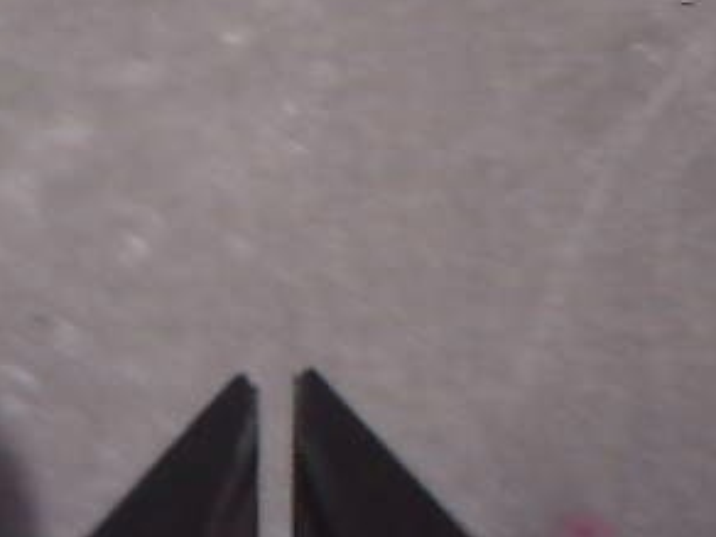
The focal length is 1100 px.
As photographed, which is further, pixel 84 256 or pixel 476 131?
pixel 476 131

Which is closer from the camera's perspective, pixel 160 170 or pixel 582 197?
pixel 582 197

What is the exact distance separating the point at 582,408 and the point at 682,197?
99 mm

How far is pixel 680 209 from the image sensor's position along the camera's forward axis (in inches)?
14.36

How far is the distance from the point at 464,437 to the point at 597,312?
61mm

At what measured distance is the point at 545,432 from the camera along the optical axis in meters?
0.301

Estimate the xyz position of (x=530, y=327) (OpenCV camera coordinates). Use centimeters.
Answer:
(5.0, 1.7, 33.0)

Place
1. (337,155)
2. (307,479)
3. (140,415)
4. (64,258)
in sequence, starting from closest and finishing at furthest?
(307,479)
(140,415)
(64,258)
(337,155)

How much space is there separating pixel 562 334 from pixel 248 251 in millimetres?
104

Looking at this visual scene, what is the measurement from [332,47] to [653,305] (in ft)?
0.617

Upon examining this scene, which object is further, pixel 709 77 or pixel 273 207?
pixel 709 77

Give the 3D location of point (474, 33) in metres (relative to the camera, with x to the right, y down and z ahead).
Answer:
(0.049, -0.098, 0.459)

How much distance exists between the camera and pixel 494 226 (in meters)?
0.364

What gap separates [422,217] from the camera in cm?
37.1

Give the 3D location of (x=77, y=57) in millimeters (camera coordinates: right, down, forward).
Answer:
(-122, -92, 468)

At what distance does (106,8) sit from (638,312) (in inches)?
11.52

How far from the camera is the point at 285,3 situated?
49.2 centimetres

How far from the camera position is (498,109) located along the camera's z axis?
16.39 inches

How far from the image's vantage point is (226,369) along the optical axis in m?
0.324

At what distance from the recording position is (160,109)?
43.2 centimetres

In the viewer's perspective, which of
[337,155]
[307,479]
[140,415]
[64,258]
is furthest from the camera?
[337,155]

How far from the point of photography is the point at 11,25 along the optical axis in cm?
49.4

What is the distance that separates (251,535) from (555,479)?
0.625 feet
